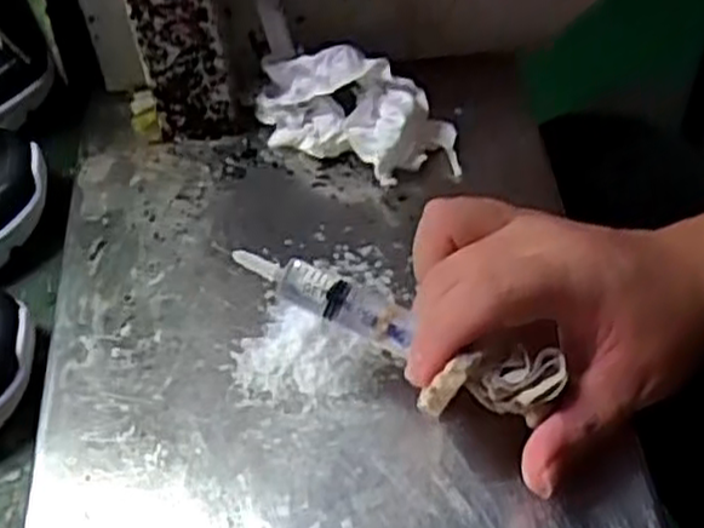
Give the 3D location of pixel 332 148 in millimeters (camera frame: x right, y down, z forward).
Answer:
(-10, -57, 451)

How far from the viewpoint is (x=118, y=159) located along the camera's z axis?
0.466m

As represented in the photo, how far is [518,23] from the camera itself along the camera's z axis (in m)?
0.500

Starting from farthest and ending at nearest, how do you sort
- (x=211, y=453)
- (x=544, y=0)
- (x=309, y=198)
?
(x=544, y=0)
(x=309, y=198)
(x=211, y=453)

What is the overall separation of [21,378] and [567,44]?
0.320 metres

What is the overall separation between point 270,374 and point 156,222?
10.8 cm

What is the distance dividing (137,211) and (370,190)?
0.114 m

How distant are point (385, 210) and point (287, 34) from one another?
112 millimetres

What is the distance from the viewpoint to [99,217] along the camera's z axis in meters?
0.441

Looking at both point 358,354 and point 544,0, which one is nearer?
point 358,354

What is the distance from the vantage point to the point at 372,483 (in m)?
0.346

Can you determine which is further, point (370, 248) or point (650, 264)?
point (370, 248)

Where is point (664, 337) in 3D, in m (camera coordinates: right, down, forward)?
(0.112, 0.026, 0.330)

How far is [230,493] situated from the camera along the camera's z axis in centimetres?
34.3

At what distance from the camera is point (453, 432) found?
351mm

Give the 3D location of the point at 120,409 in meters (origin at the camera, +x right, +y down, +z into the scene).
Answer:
(-0.095, 0.060, 0.373)

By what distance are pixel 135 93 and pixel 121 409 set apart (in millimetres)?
190

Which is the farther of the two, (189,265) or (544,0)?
(544,0)

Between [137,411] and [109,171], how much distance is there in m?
0.143

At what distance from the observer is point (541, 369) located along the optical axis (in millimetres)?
321

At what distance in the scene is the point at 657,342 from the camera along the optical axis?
0.329m

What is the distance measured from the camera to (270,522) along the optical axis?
338mm

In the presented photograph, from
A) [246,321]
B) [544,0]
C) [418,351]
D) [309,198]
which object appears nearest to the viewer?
[418,351]
